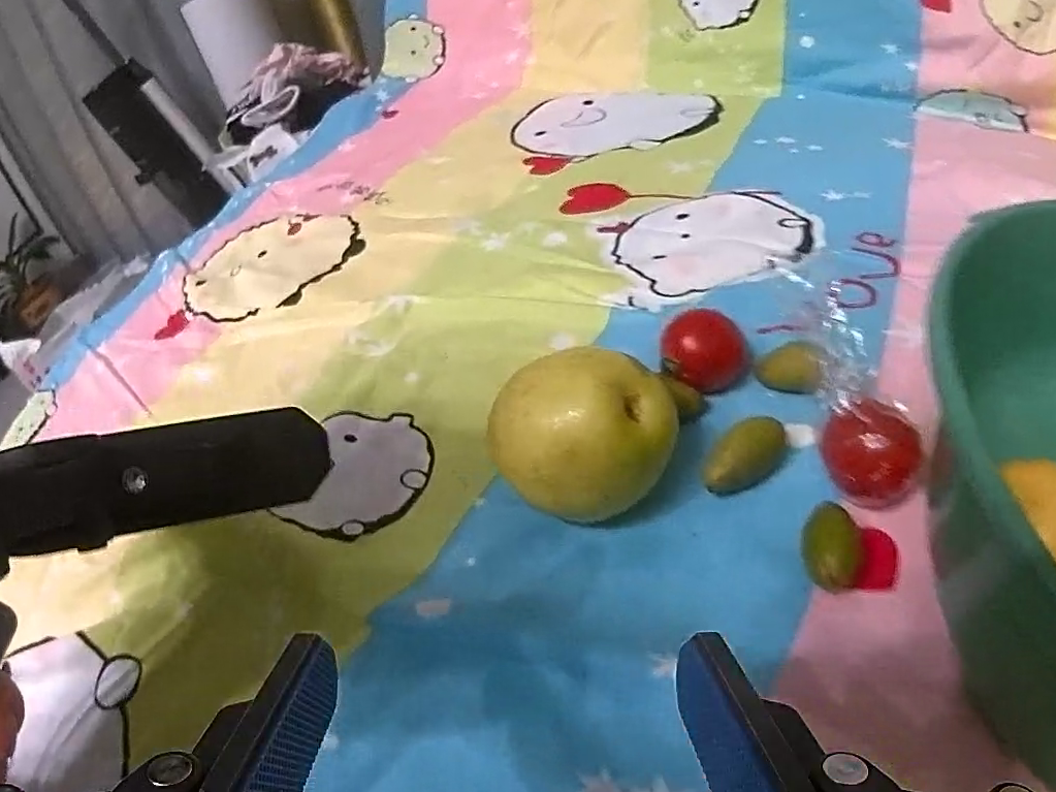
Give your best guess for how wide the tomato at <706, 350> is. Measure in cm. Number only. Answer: 3.4
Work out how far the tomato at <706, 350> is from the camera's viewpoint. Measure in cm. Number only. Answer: 21.8
